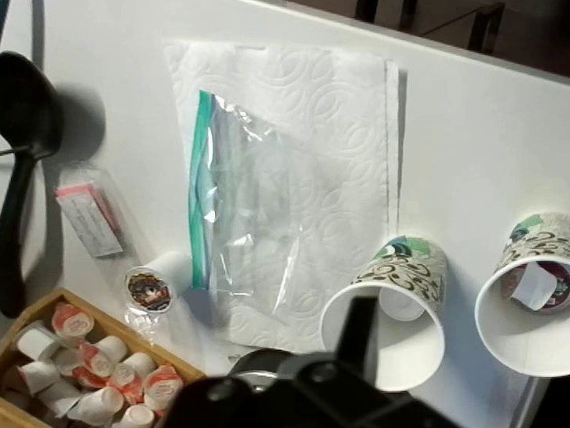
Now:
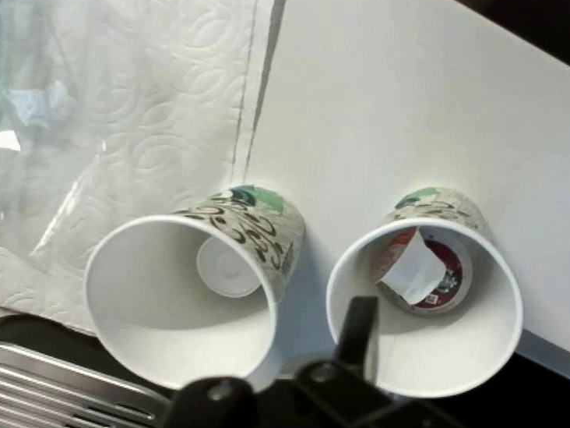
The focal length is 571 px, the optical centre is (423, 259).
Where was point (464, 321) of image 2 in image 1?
out of view
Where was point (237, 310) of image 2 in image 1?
[410, 329]
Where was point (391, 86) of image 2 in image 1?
[492, 146]
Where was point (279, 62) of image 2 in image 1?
[409, 146]
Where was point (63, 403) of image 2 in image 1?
hidden
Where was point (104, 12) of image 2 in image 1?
[287, 139]
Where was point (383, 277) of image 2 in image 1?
[512, 294]
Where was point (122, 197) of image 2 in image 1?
[317, 259]
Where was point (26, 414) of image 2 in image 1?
hidden
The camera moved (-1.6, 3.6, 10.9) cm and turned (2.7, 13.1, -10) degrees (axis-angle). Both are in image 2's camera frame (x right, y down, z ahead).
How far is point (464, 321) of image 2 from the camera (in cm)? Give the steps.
Match in image 1: out of view, so can't triangulate
Estimated depth: about 30.1 cm
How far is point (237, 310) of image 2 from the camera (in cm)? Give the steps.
Match in image 1: (410, 329)
Lens distortion: small
With the camera's turn undone = (410, 329) rotated by (-2.7, -13.1, 10) degrees = (261, 344)
Shift in y = 344 - 310 = 34 px
Pixels from centre = 344 - 259 = 85 px
Depth = (focal length * move down - pixels from centre * move ahead) / shift = (571 * 3.6 - 85 * 10.9) / 34 = (2055.6 - 926.5) / 34 = 1129.1 / 34 = 33.2 cm
